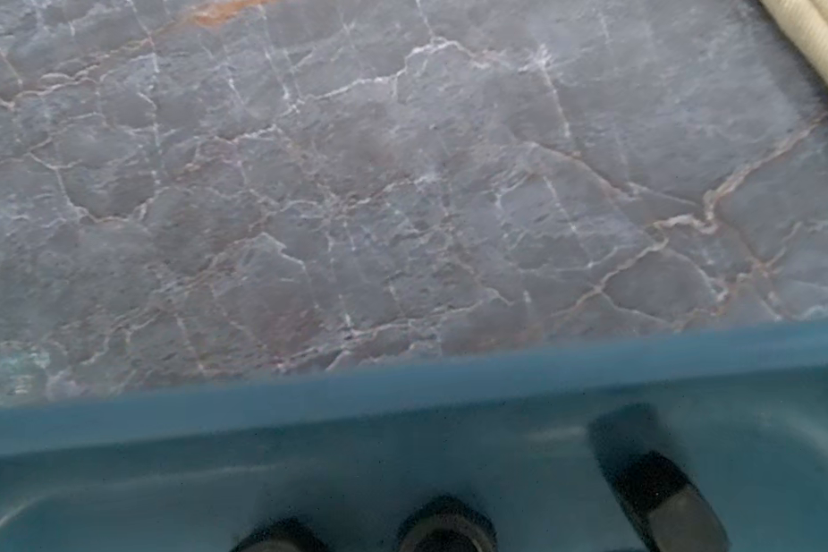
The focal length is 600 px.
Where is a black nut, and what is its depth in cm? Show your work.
Location: (667, 510)
Opposite edges: (641, 538), (699, 493)
Size in the image = √((699 - 641)² + (538 - 493)²) = 73 px
Actual size ≈ 1.4 cm
Depth = focal length × actual size / size in the image = 600 × 1.4 / 73 = 11.5 cm
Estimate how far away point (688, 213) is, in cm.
14.3
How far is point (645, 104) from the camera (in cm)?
14.7
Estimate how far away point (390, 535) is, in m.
0.131
